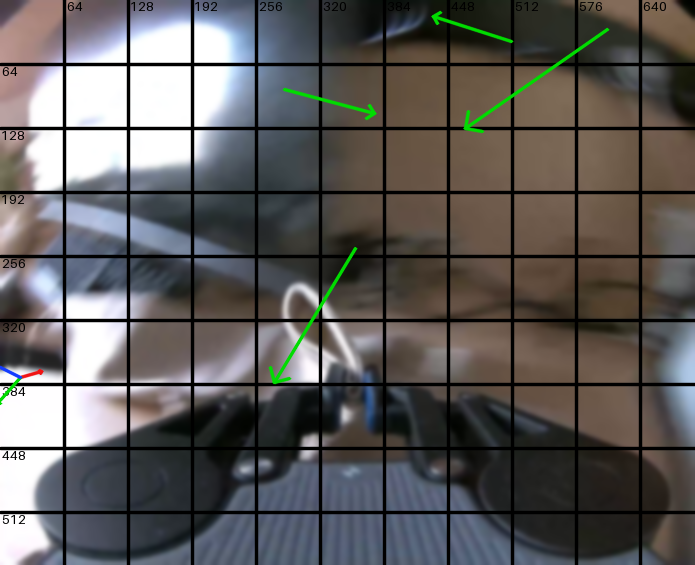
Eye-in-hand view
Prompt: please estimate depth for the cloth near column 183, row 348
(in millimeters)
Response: 284

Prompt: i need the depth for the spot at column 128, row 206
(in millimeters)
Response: 310

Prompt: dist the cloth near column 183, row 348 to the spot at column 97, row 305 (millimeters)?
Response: 125

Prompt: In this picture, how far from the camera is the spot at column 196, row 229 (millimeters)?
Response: 278

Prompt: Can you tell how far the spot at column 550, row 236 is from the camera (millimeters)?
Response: 337

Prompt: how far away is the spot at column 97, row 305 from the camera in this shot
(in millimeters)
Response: 289

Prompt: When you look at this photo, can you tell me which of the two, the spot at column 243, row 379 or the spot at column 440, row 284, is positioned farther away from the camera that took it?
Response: spot at column 440, row 284

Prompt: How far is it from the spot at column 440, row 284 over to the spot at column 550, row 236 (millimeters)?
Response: 151

